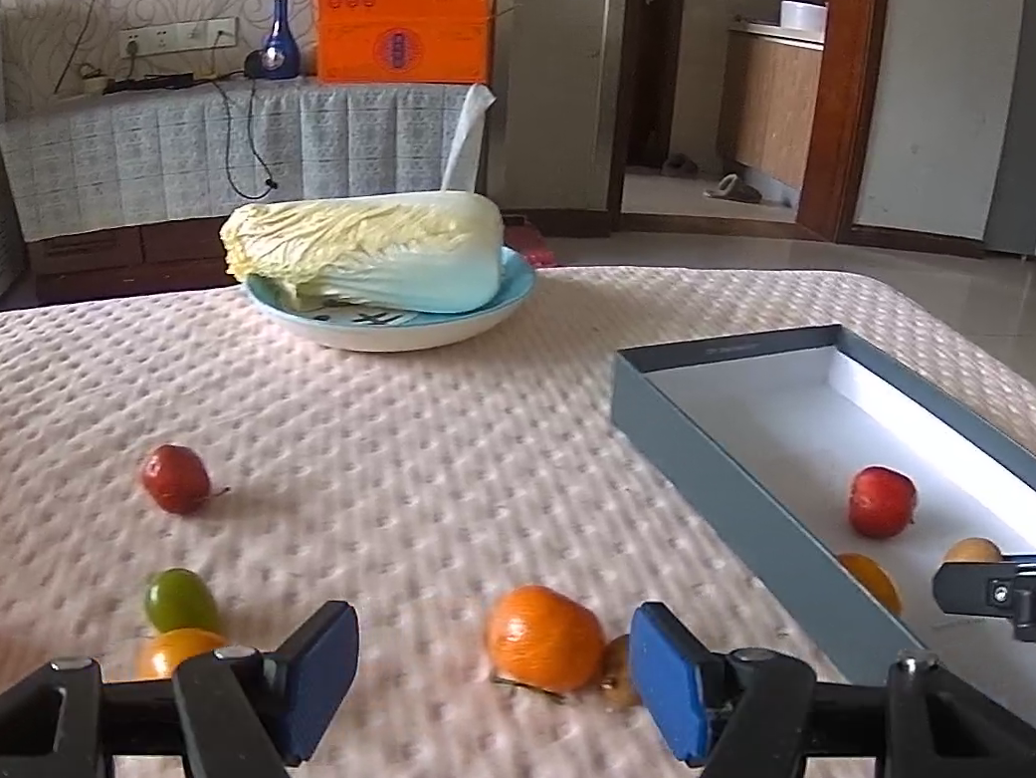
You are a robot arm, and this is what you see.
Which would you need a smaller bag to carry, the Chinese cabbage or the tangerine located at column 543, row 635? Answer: the tangerine
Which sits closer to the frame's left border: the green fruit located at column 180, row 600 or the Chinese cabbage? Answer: the green fruit
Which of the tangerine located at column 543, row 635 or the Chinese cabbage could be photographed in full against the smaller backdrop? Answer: the tangerine
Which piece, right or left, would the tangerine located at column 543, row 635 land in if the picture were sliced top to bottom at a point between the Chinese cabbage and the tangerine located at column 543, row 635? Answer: right
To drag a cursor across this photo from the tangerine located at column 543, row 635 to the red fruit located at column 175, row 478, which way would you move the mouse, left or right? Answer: left
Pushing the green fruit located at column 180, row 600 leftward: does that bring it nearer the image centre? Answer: no
